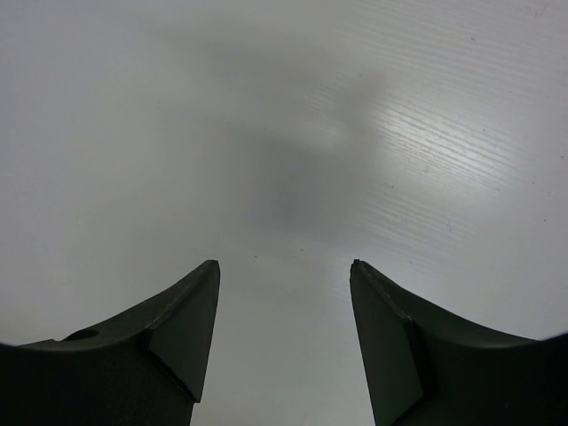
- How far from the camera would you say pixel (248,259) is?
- Around 30.7 centimetres.
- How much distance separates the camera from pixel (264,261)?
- Depth: 30.5 centimetres.
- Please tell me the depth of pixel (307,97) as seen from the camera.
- It's about 26.0 centimetres away.
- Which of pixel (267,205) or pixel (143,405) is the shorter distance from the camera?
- Pixel (143,405) is nearer.
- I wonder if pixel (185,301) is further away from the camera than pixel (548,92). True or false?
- False
